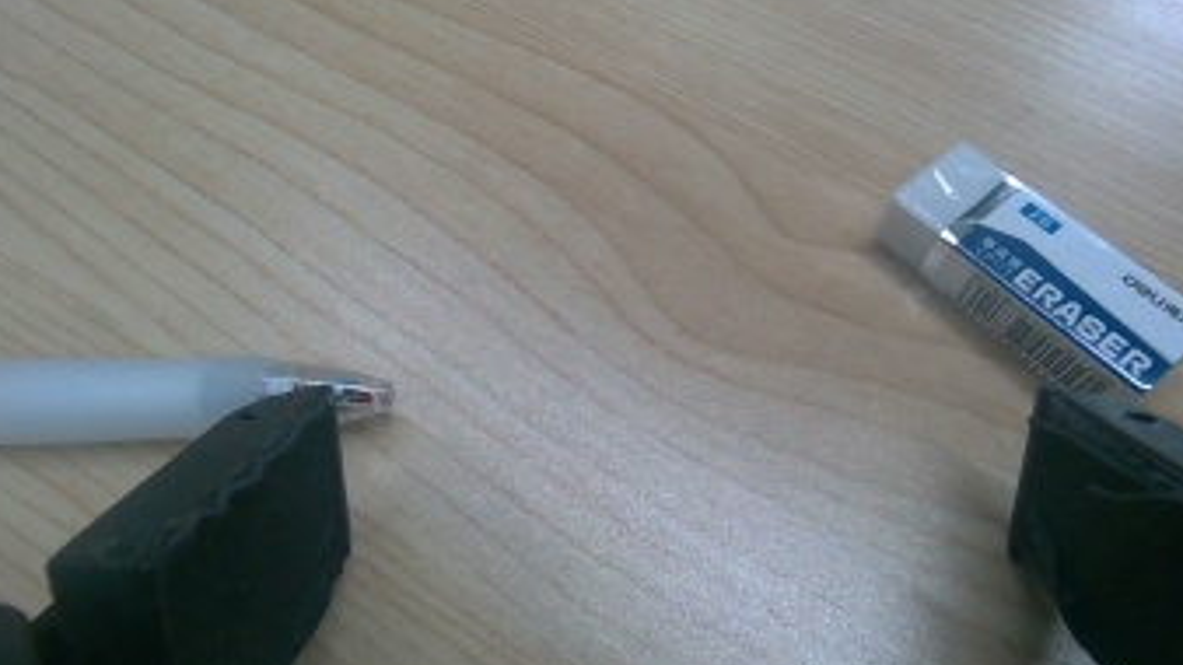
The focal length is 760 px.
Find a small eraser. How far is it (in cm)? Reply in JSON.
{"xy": [1100, 323], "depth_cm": 10.4}
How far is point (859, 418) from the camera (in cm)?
10.9
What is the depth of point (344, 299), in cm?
11.8
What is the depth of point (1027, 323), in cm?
10.8
